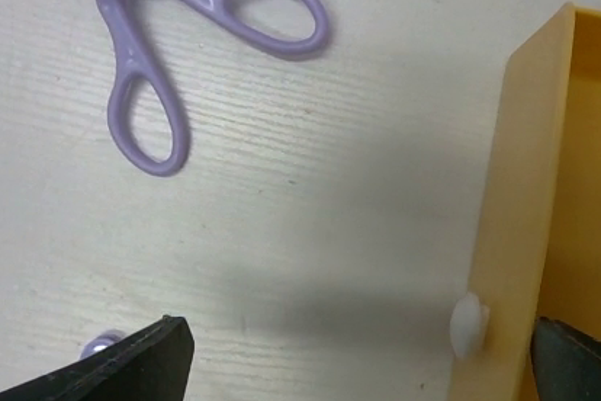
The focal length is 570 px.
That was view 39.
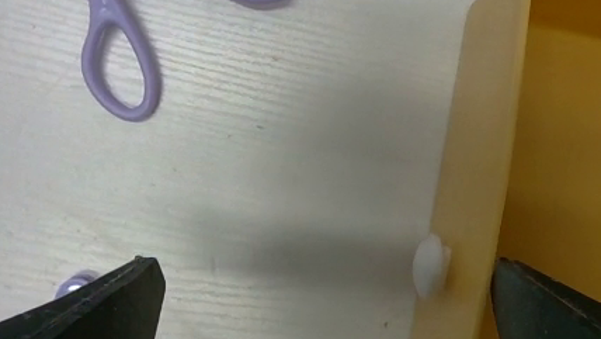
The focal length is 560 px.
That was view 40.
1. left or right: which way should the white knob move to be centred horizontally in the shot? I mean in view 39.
Left
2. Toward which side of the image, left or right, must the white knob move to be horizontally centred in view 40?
Left
